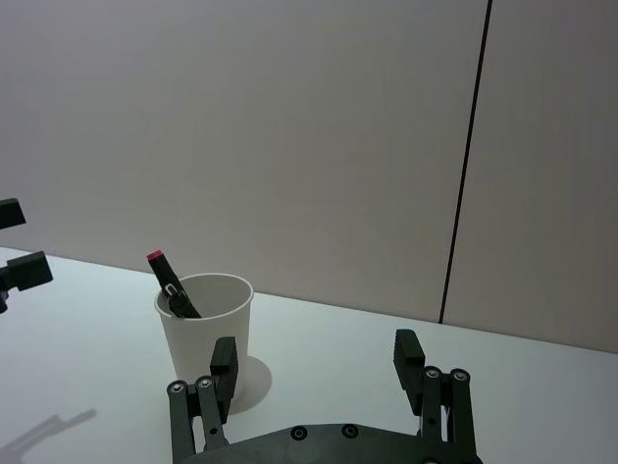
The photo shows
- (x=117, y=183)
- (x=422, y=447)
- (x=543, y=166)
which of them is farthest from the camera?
(x=117, y=183)

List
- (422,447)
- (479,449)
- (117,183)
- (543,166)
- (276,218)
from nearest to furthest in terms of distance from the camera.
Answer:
(422,447) → (479,449) → (543,166) → (276,218) → (117,183)

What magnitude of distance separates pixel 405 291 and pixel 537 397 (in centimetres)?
18.7

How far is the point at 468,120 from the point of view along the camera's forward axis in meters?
0.426

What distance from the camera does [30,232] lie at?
0.682 metres

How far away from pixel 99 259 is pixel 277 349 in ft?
1.256

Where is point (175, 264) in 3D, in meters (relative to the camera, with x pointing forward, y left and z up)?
(0.615, 0.213, -0.052)

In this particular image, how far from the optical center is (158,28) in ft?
1.606

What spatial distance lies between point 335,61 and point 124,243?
439 millimetres

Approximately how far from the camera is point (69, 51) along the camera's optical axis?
0.536m

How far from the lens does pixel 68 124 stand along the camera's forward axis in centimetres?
57.9

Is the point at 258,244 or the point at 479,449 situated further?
the point at 258,244

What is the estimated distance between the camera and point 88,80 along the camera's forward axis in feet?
1.782

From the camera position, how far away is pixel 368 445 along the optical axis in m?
0.103

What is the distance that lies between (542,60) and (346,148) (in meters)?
0.220

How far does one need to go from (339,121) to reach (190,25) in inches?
8.74

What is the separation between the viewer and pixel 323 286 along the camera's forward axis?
21.85 inches

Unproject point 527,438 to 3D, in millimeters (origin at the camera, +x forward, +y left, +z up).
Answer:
(353, -201, -190)

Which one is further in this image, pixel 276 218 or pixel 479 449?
pixel 276 218

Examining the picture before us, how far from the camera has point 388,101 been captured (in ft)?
1.455

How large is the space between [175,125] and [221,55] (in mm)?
116

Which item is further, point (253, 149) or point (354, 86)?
point (253, 149)

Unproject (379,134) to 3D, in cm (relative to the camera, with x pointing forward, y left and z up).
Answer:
(46.0, -8.3, 11.6)
